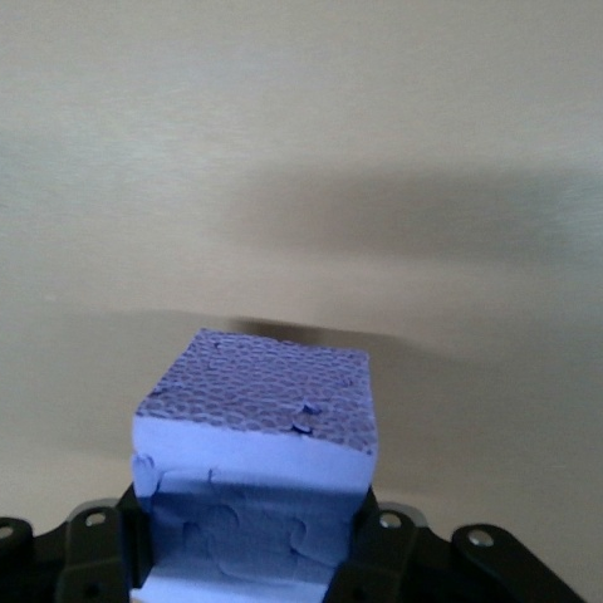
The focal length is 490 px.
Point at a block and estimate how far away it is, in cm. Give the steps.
Location: (255, 432)
Edges: (134, 447), (372, 472)
Size in pixels = √((372 - 134)² + (472 - 447)²) = 239 px
True size ≈ 5.7 cm
Distance from the camera = focal length · true size / size in pixels = 490 · 5.7 / 239 = 11.7 cm
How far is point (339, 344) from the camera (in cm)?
19.8
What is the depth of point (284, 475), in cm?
11.6
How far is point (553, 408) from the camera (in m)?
0.197
